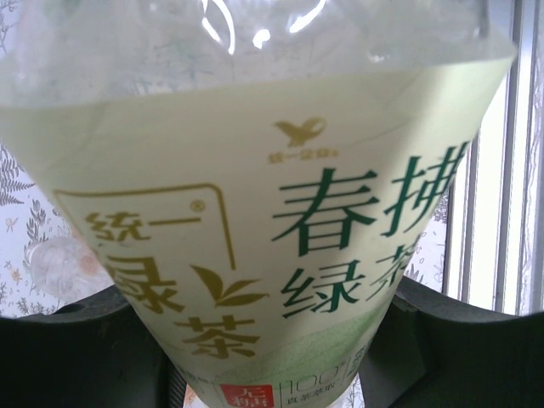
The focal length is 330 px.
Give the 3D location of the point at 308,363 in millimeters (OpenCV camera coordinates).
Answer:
(9, 37, 77)

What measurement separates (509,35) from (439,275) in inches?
9.17

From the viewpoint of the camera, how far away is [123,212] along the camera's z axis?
4.7 centimetres

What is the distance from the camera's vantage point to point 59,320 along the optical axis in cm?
6.2

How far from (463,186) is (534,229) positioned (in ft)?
0.234

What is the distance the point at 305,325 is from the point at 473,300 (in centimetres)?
30.8

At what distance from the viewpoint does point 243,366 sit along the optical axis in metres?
0.075

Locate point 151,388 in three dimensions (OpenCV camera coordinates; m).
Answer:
(-0.030, 0.047, 0.085)

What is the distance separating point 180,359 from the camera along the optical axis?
8.0 cm

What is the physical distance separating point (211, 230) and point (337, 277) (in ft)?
0.082

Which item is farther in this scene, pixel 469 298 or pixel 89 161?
pixel 469 298

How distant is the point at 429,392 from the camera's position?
6.5 centimetres

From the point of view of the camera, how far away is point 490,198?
1.005 feet

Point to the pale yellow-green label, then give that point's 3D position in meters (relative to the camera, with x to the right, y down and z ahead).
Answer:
[280, 221], at (0.002, 0.002, 0.050)

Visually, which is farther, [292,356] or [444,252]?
[444,252]

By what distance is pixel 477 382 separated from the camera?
1.96 inches

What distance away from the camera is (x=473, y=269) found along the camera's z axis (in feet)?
1.009

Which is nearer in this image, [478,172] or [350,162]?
[350,162]
